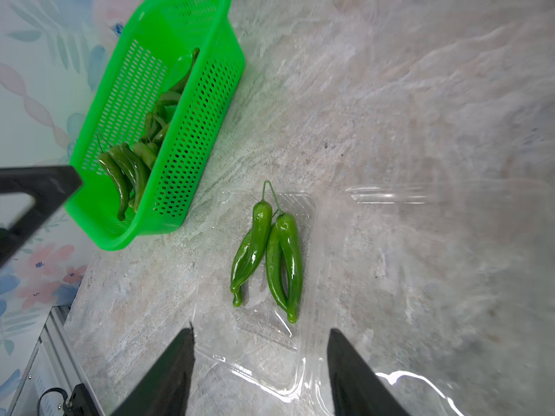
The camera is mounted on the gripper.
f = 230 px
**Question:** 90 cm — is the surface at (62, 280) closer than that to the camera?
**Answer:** yes

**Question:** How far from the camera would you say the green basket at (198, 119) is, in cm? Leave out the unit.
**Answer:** 31.6

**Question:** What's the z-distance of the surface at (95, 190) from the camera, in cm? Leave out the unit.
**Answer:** 41.2

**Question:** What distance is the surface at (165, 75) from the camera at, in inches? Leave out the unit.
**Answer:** 18.3

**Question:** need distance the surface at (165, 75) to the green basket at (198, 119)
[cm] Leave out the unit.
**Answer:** 23.6

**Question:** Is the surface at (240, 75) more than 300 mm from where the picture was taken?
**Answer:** yes

